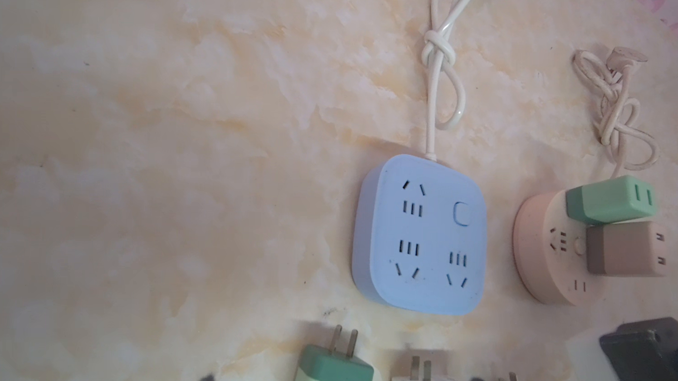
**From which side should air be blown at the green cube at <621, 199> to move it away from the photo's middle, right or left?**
left

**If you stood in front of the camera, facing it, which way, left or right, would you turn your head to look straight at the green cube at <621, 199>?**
left

